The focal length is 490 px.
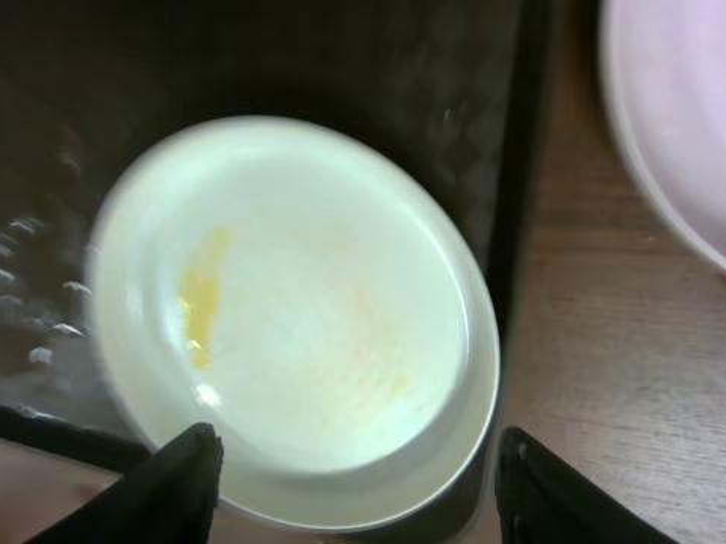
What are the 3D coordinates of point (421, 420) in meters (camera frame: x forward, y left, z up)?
(0.220, -0.026, -0.067)

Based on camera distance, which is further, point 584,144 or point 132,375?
point 132,375

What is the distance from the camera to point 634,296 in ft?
0.604

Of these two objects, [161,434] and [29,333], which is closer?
[161,434]

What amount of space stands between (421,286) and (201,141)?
4.12 inches

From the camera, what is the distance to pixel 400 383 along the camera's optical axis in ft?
0.715

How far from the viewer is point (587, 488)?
2.70 inches

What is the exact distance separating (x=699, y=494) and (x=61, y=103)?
32.8 centimetres

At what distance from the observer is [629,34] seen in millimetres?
156

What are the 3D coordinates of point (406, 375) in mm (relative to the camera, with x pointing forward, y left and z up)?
(216, -19, -45)

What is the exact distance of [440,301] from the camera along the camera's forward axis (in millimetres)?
200

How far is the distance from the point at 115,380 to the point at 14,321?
0.288 ft

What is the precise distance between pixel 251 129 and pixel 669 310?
0.554ft

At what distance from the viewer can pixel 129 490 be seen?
0.066 meters

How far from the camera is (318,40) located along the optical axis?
0.188 metres

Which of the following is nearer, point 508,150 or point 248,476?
point 508,150

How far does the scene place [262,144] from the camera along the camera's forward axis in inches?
7.42

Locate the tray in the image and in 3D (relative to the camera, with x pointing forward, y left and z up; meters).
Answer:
(27,227), at (0.256, 0.178, 0.024)
